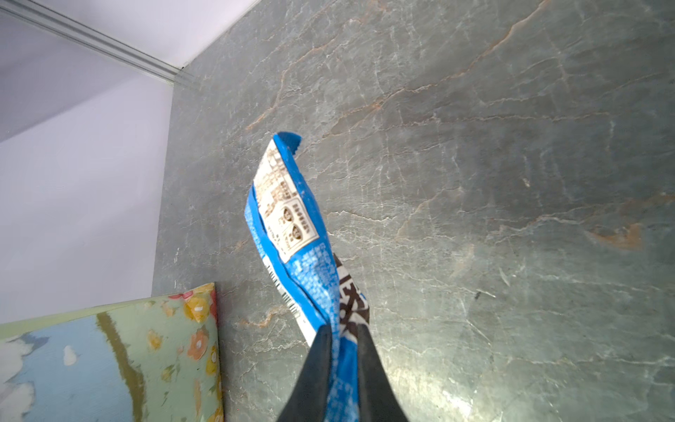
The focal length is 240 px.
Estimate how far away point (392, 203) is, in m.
0.204
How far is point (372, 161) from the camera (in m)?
0.220
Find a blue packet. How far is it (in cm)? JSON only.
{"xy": [324, 299], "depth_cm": 8.9}
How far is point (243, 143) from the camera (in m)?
0.372
